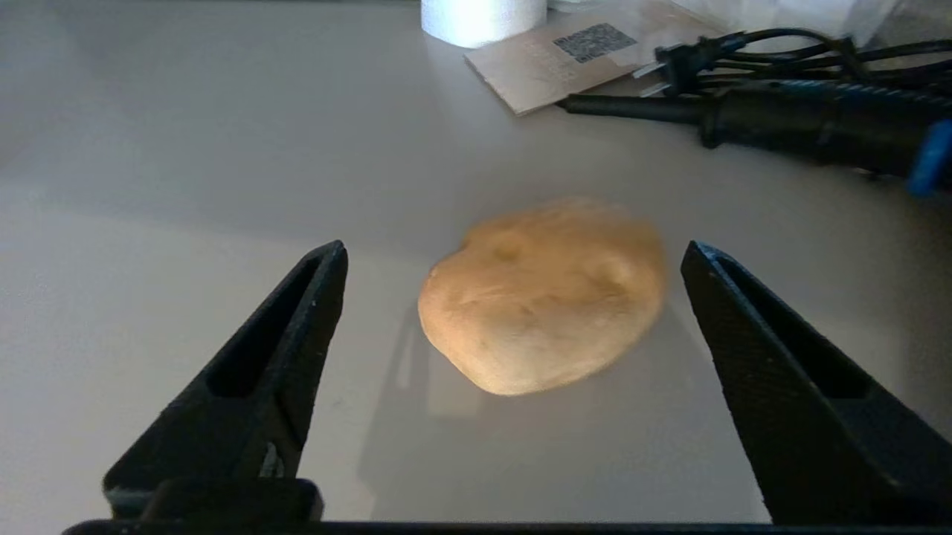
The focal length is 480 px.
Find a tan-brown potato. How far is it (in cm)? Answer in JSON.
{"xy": [544, 298], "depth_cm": 15.5}
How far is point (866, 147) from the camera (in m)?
0.200
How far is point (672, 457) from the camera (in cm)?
14.7
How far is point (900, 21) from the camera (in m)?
0.253
